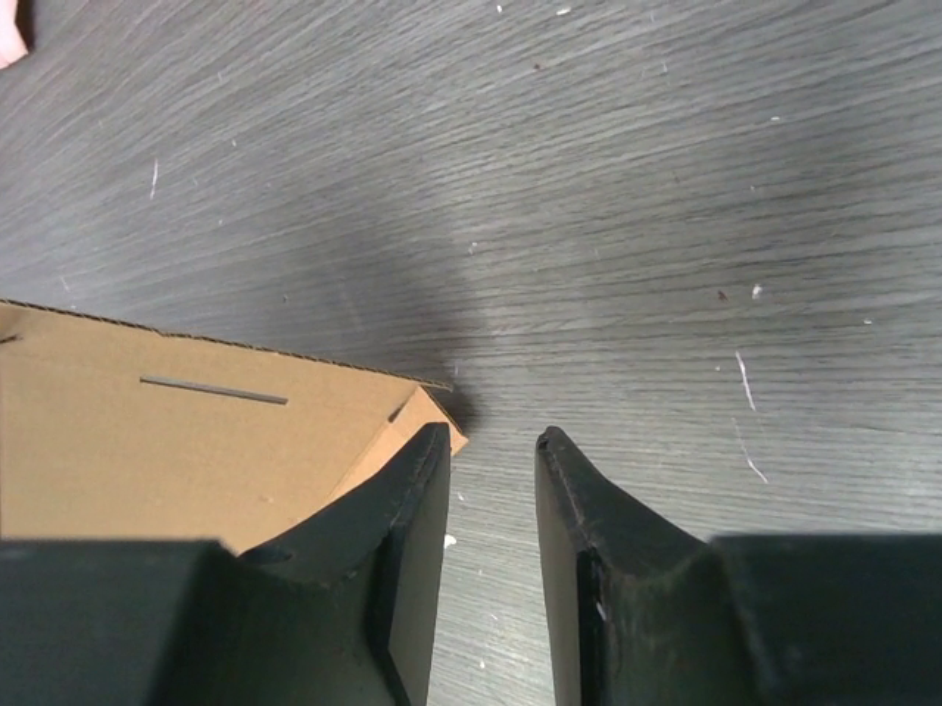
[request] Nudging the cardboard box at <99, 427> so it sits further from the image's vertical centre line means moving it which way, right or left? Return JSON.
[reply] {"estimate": "left"}
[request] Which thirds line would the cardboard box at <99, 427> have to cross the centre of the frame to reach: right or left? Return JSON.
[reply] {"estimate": "right"}
